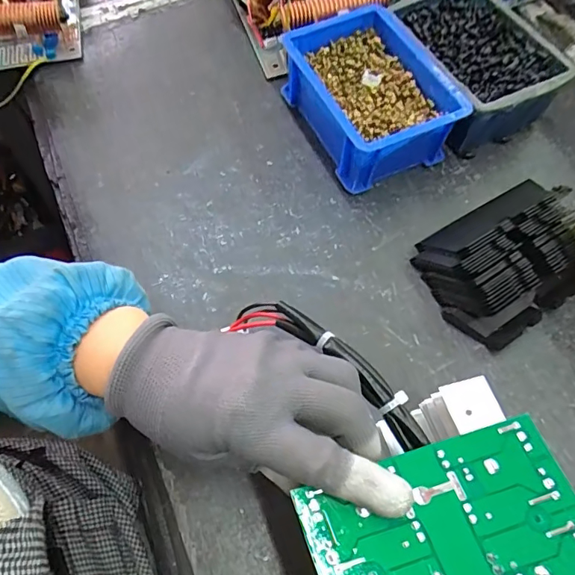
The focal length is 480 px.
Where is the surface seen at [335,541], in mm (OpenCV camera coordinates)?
(21, 116, 212)

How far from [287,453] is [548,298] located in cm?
26.4

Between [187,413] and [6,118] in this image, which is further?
[6,118]

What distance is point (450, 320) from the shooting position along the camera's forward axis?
37.2cm

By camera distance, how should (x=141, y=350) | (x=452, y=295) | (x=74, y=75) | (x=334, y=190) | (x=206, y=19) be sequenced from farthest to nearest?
1. (x=206, y=19)
2. (x=74, y=75)
3. (x=334, y=190)
4. (x=452, y=295)
5. (x=141, y=350)

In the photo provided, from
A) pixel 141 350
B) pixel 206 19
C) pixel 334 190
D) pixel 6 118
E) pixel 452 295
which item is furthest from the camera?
pixel 6 118

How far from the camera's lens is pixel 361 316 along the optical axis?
368 millimetres

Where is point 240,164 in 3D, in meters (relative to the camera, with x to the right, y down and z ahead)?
(-0.044, -0.106, 0.429)

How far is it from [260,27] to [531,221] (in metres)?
0.32

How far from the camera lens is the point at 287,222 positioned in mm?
406

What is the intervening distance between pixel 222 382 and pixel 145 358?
46 millimetres

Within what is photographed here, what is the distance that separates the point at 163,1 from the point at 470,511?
1.871 feet

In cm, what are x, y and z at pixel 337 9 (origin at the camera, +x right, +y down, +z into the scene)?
(4.2, -25.3, 47.3)

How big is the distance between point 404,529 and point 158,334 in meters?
0.15

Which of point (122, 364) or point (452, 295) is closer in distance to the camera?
point (122, 364)

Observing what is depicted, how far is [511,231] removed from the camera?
0.38 m

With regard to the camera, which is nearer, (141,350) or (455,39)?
(141,350)

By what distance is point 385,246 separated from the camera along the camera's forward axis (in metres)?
0.40

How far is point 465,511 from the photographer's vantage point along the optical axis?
0.23 meters

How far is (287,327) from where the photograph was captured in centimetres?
28.4

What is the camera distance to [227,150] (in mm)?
437

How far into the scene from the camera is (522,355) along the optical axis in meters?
0.36
